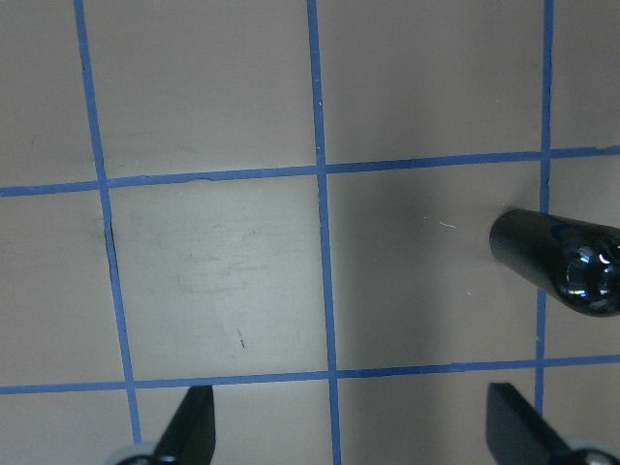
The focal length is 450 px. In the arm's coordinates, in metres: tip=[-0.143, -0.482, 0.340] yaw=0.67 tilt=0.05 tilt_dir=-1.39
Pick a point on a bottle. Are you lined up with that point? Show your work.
Bottle: at (569, 257)
Spot straight below the gripper: (331, 238)
Error right in the image: about 0.179 m
Error up in the image: about 0.010 m, after correcting for the viewing angle (in raw pixels, the point is below the landing spot)
Image right, in the arm's axes = (cos(yaw), sin(yaw)) = (cos(0.67), sin(0.67)) = (0.784, 0.621)
Image up, in the arm's axes = (-sin(yaw), cos(yaw)) = (-0.621, 0.784)
Move = error right * image right + error up * image up = 0.179 * (0.784, 0.621) + 0.010 * (-0.621, 0.784) = (0.134, 0.119) m
Goal = tip + move = (-0.143, -0.482) + (0.134, 0.119) = (-0.009, -0.363) m
Length of the move = sqrt(0.134^2 + 0.119^2) = 0.179 m
Lined up (within 0.02 m)? 0.179 >= 0.02, so no
